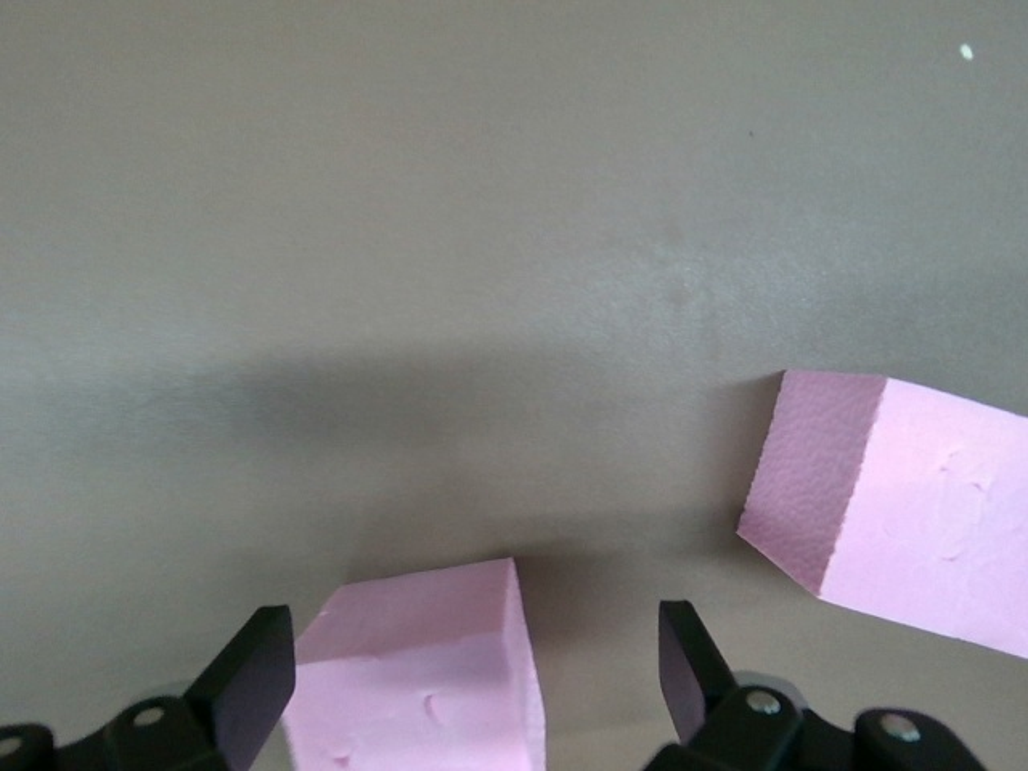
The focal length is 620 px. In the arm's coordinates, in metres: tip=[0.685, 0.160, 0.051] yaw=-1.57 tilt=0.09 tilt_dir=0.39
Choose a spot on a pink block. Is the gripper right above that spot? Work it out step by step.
Pink block: at (428, 669)
Where the gripper would land: (482, 587)
Gap right in the picture ≈ -0.013 m
Gap up in the picture ≈ -0.013 m
Picture right, in the arm's axes = (cos(yaw), sin(yaw)) = (cos(-1.57), sin(-1.57)) = (0.001, -1.000)
Picture up, in the arm's axes = (-sin(yaw), cos(yaw)) = (1.000, 0.001)
Move = gap right × picture right + gap up × picture up = -0.013 × (0.001, -1.000) + (-0.013) × (1.000, 0.001) = (-0.013, 0.013) m
Target = tip + move = (0.685, 0.160) + (-0.013, 0.013) = (0.672, 0.173) m
Distance to move = √((-0.013)² + 0.013²) = 0.018 m
Lined up (within 0.02 m)? 0.018 < 0.02, so yes
